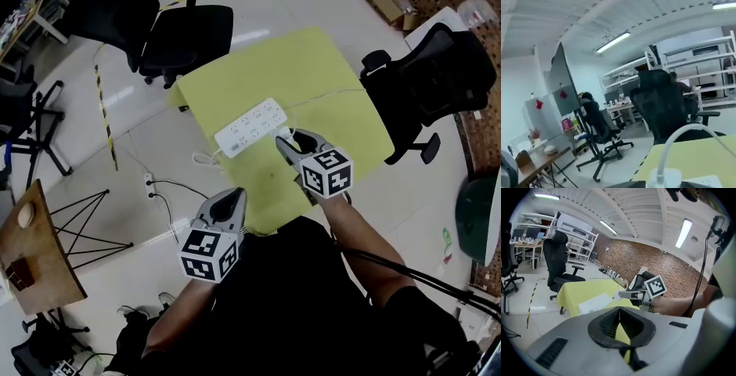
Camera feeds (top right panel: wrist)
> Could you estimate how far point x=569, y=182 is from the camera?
1.7 m
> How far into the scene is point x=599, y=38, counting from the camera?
3.8 m
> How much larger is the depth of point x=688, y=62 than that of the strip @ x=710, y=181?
2.6 m
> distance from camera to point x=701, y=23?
2.7 m
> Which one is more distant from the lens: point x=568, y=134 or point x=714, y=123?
point x=568, y=134
